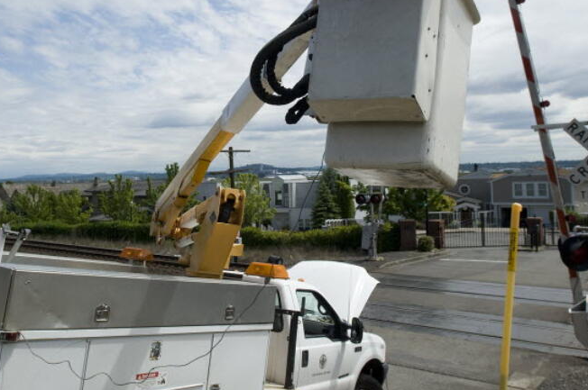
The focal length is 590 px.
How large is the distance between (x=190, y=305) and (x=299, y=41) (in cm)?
215

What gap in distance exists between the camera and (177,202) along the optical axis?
6.38 meters

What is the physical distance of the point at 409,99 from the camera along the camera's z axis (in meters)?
2.93

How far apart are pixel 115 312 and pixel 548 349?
9.27m

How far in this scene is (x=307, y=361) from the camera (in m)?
5.87

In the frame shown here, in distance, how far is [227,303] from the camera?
4.67 meters

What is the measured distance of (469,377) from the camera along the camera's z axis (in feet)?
30.3

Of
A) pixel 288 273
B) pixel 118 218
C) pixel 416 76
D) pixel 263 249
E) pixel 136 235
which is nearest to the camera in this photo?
pixel 416 76

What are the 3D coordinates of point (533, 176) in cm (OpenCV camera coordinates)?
(2585, -218, 6618)

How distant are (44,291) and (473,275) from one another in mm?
18441

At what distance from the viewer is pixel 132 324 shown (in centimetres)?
398

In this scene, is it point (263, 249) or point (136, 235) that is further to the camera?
point (136, 235)

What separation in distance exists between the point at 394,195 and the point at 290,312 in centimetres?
2899

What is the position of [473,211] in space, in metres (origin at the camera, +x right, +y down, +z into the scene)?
(17.52, 1.50, 59.88)

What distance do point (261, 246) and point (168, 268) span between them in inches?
966

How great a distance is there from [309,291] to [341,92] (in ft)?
11.4

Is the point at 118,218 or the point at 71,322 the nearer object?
the point at 71,322

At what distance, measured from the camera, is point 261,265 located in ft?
19.3

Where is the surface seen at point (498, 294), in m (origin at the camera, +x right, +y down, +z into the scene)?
(5.49, 2.65, 16.62)

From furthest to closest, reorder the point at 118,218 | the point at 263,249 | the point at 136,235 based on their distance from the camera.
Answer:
1. the point at 118,218
2. the point at 136,235
3. the point at 263,249

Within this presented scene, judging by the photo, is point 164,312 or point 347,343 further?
point 347,343

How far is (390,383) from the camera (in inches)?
346

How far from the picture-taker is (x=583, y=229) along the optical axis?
21.4ft
